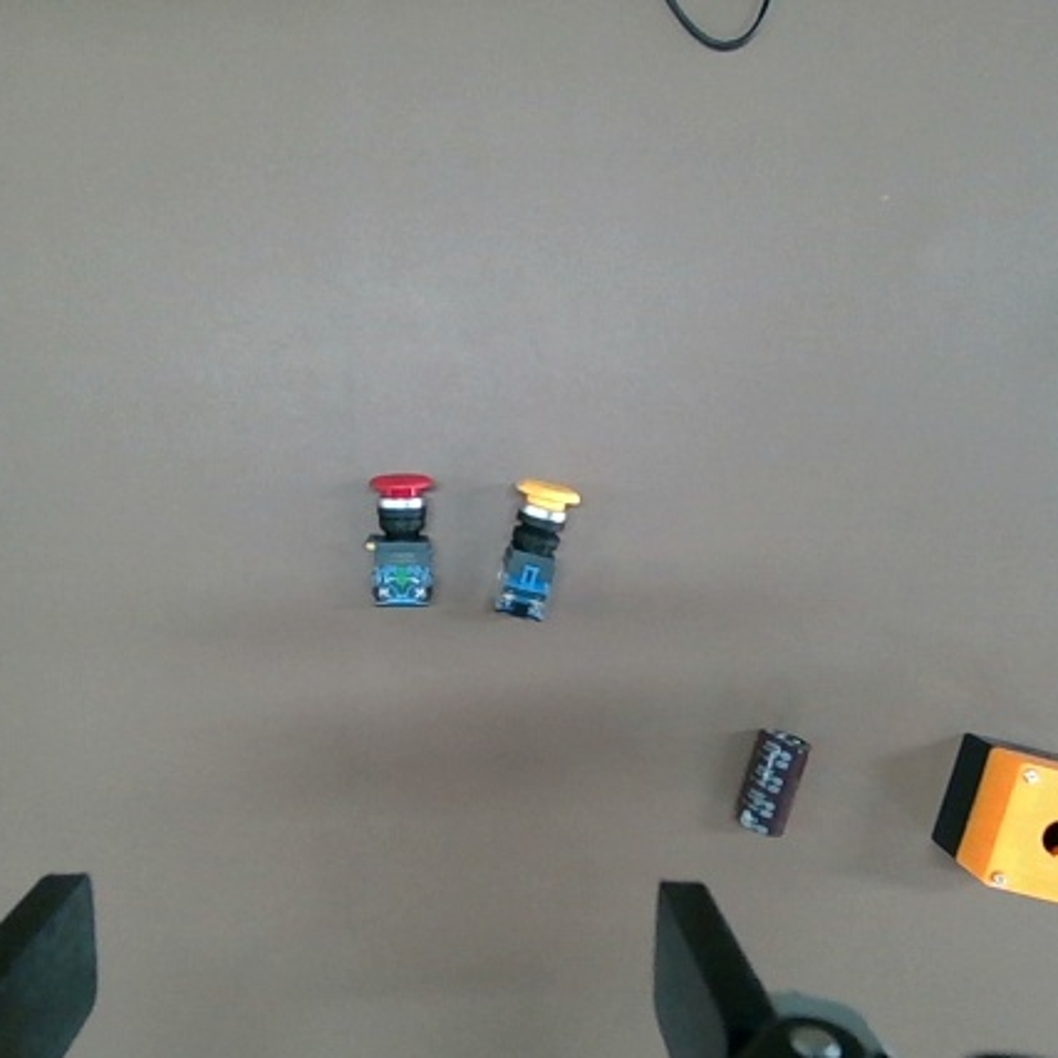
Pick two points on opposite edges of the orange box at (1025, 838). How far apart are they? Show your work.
Real span ≈ 8.4 cm
Edge pixels: (1009, 889), (1054, 755)
Apparent span = sqrt((1054 - 1009)^2 + (889 - 755)^2) = 141 px
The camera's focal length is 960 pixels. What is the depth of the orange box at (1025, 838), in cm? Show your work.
Depth = focal length * real span / apparent span = 960 * 8.4 / 141 = 57.2 cm
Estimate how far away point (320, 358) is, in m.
0.590
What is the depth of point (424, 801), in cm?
62.3
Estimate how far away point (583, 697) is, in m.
0.615
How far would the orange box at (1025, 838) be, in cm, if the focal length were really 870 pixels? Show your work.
Depth = focal length * real span / apparent span = 870 * 8.4 / 141 = 51.8 cm
